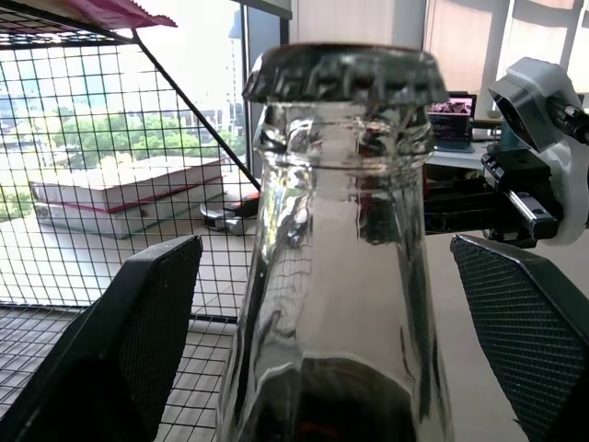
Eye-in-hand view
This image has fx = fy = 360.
How far away from the viewer does the spot at pixel x=148, y=201 sit?
[a] 485 mm
[b] 271 mm
[c] 151 mm
[d] 85 mm
Answer:
a
Tell me the distance from the camera to the spot at pixel x=190, y=271.
[a] 130 mm
[b] 60 mm
[c] 191 mm
[d] 88 mm
Answer:
d
camera to the spot at pixel x=170, y=287 distance pls
[a] 21 mm
[b] 40 mm
[c] 11 mm
[d] 76 mm
Answer:
d
dist the spot at pixel x=168, y=256 to the spot at pixel x=148, y=201?
[a] 223 mm
[b] 441 mm
Answer:
b
what depth is the spot at pixel x=30, y=327 at
[a] 280 mm
[b] 142 mm
[c] 72 mm
Answer:
a
Is it the case that the spot at pixel x=569, y=297 is closer to the camera than the spot at pixel x=117, y=34?
[a] No
[b] Yes
Answer:
b
